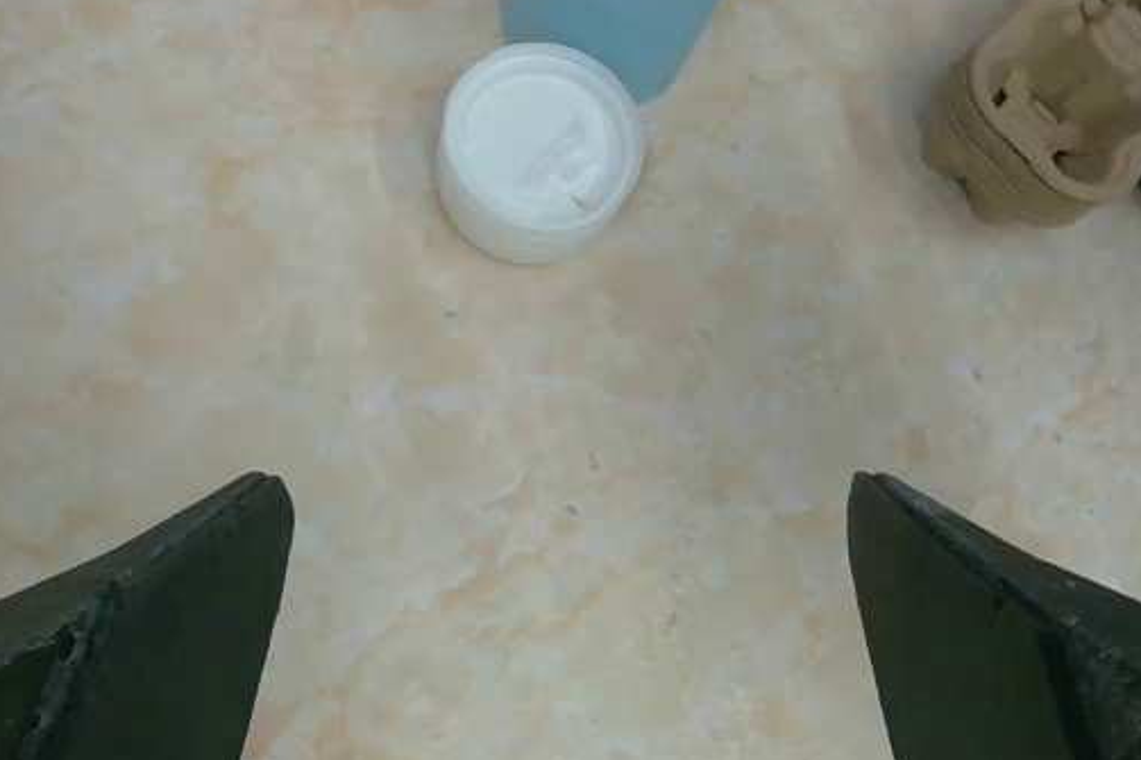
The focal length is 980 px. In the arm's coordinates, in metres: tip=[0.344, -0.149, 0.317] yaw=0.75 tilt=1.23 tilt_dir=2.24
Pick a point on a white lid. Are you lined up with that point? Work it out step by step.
White lid: at (538, 157)
Going straight down, the gripper lands at: (409, 652)
Error right in the picture ≈ 0.042 m
Error up in the picture ≈ 0.219 m
Picture right, in the arm's axes = (cos(yaw), sin(yaw)) = (cos(0.75), sin(0.75)) = (0.732, 0.682)
Picture up, in the arm's axes = (-sin(yaw), cos(yaw)) = (-0.682, 0.732)
Move = error right × picture right + error up × picture up = 0.042 × (0.732, 0.682) + 0.219 × (-0.682, 0.732) = (-0.119, 0.189) m
Goal = tip + move = (0.344, -0.149) + (-0.119, 0.189) = (0.225, 0.040) m
Distance to move = √((-0.119)² + 0.189²) = 0.223 m
Lined up (within 0.02 m)? 0.223 ≥ 0.02, so no
